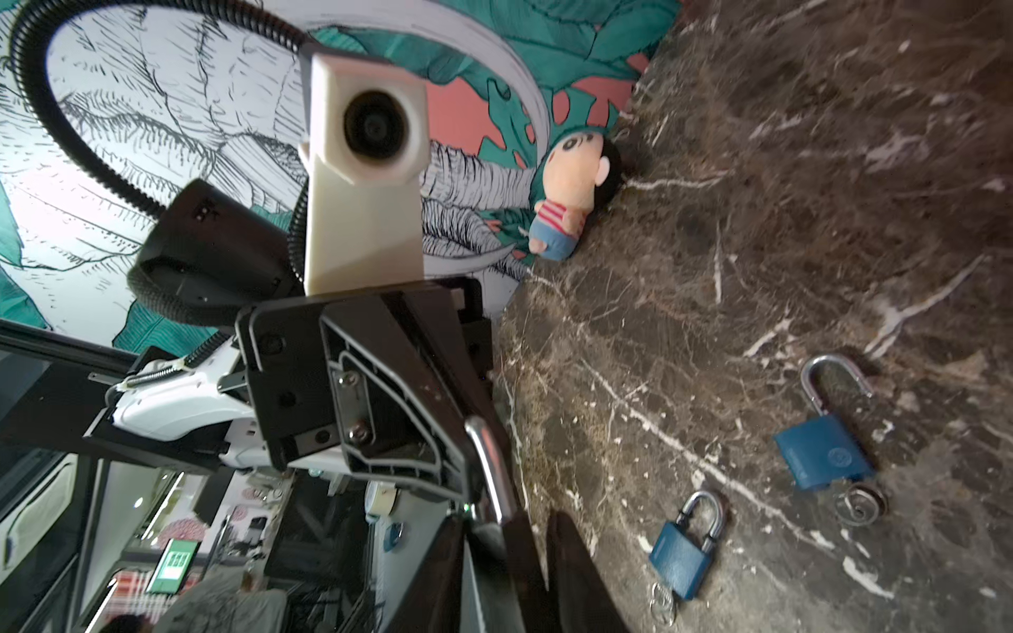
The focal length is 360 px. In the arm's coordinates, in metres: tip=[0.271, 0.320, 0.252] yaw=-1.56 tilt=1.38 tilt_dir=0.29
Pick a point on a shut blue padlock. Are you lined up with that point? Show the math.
Shut blue padlock: at (685, 553)
Where the gripper would land if lowered straight down: (847, 610)
Gap right in the image ≈ -0.078 m
Gap up in the image ≈ 0.041 m
Image right, in the arm's axes = (cos(yaw), sin(yaw)) = (cos(-1.56), sin(-1.56)) = (0.011, -1.000)
Image up, in the arm's axes = (-sin(yaw), cos(yaw)) = (1.000, 0.011)
Move = gap right × image right + gap up × image up = -0.078 × (0.011, -1.000) + 0.041 × (1.000, 0.011) = (0.040, 0.078) m
New position = tip + move = (0.271, 0.320) + (0.040, 0.078) = (0.311, 0.398) m
Length of the move = √(0.040² + 0.078²) = 0.088 m
Lined up (within 0.02 m)? 0.088 ≥ 0.02, so no
